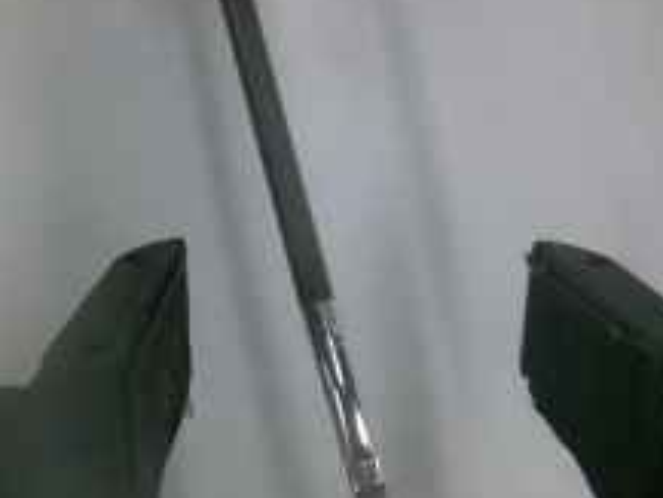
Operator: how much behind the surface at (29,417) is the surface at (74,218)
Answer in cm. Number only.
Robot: 10.4
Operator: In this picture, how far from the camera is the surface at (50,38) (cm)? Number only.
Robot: 17.4
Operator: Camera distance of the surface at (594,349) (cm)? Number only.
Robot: 8.1
